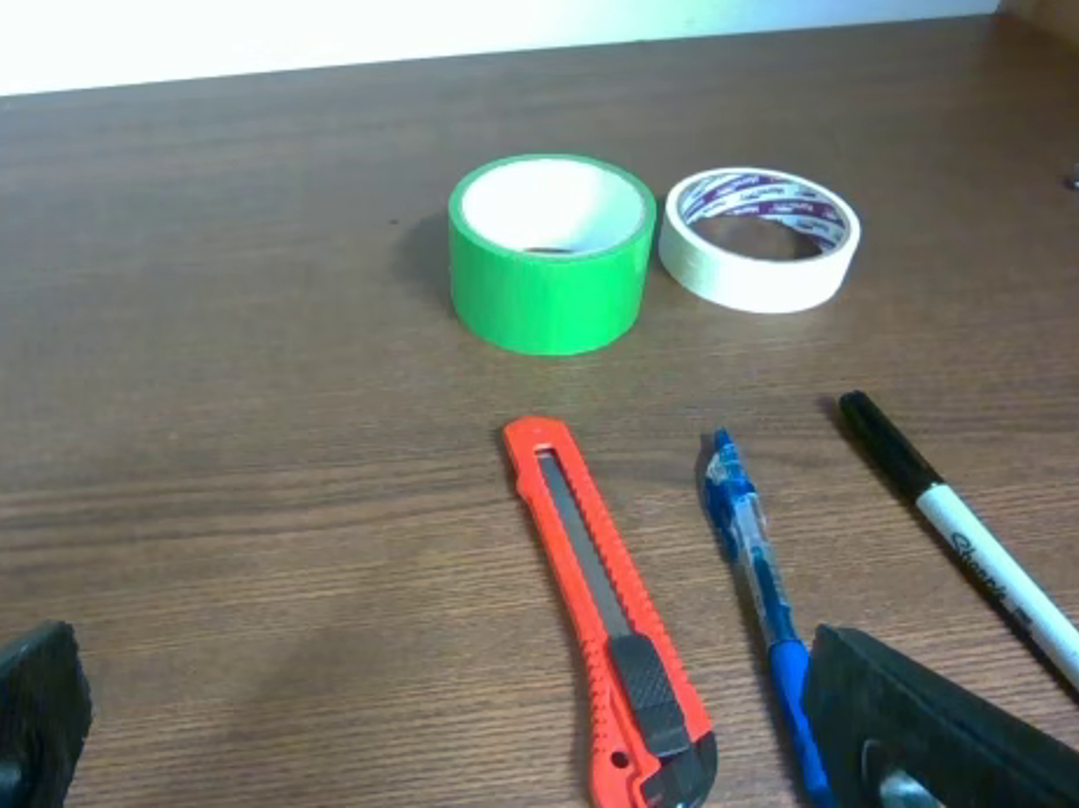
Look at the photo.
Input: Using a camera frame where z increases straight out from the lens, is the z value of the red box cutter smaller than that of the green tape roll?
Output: yes
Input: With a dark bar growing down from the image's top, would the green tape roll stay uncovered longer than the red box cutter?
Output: no
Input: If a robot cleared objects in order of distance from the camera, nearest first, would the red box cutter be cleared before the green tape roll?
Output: yes
